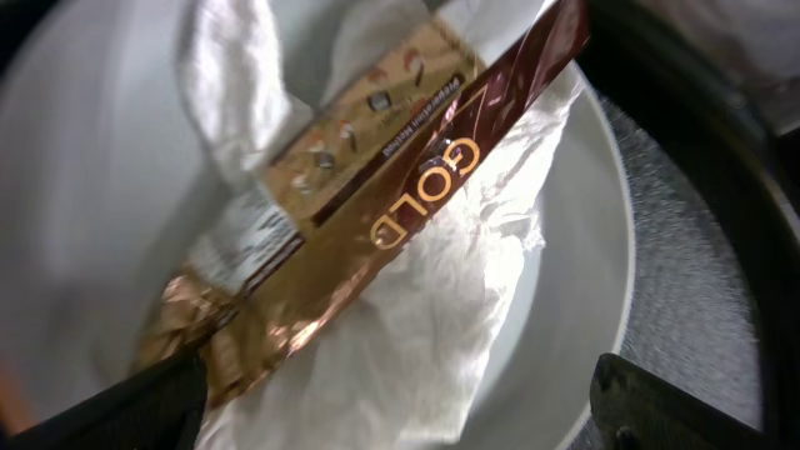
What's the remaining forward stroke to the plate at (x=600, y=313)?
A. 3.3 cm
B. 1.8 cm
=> A
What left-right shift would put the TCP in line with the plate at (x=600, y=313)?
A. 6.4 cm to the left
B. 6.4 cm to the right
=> B
